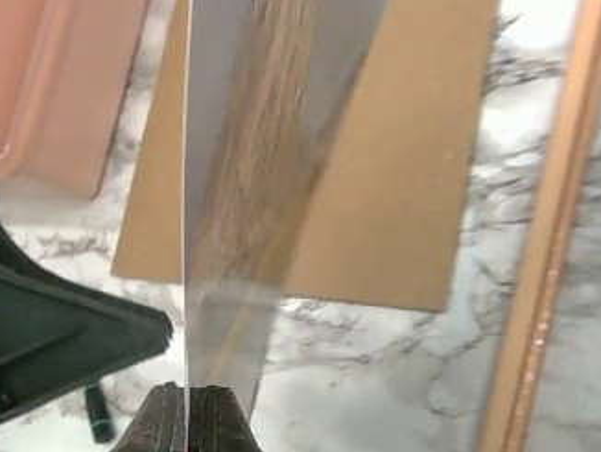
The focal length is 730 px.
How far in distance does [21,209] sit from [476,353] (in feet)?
1.605

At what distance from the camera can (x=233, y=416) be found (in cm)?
11.9

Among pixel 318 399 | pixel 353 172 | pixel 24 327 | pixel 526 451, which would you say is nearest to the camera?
pixel 24 327

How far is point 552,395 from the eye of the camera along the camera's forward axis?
1.419 ft

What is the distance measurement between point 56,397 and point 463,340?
0.882 ft

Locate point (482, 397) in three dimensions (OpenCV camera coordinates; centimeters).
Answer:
(11.2, 10.6, 45.1)

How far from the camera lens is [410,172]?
1.708ft

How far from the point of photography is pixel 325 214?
54.2 centimetres

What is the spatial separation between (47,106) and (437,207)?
32.9 cm

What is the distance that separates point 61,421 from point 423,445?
33.2cm

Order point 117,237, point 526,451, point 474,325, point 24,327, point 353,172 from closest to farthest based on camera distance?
point 24,327 → point 526,451 → point 474,325 → point 353,172 → point 117,237

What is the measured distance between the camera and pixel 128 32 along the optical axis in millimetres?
693

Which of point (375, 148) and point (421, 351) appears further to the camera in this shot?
point (375, 148)

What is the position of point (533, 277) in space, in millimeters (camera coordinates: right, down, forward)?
(140, 32, 452)

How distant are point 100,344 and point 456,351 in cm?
24.8

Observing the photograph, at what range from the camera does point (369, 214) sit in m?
0.525

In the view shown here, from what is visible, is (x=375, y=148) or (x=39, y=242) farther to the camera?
(x=39, y=242)

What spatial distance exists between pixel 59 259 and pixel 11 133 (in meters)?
0.148

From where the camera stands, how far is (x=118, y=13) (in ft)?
2.215

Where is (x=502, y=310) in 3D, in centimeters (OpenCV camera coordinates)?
(12.5, 5.4, 46.3)

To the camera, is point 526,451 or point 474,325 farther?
point 474,325

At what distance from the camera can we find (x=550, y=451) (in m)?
0.423

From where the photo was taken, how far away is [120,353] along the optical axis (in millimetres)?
307
